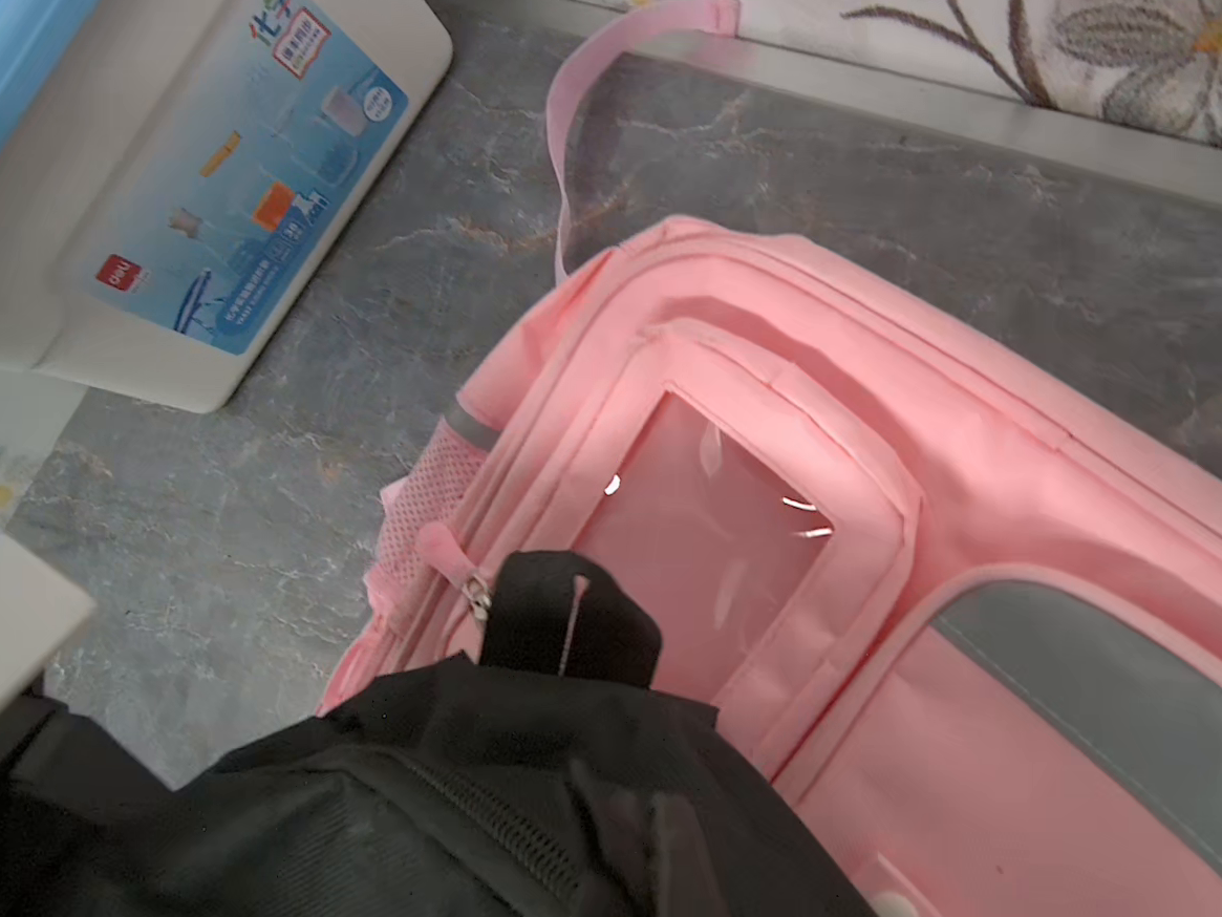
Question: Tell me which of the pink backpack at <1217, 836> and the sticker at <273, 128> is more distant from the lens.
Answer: That's the sticker.

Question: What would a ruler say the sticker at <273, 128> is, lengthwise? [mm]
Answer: I'd guess 181 mm.

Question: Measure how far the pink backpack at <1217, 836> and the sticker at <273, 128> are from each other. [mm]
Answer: It's about 463 mm.

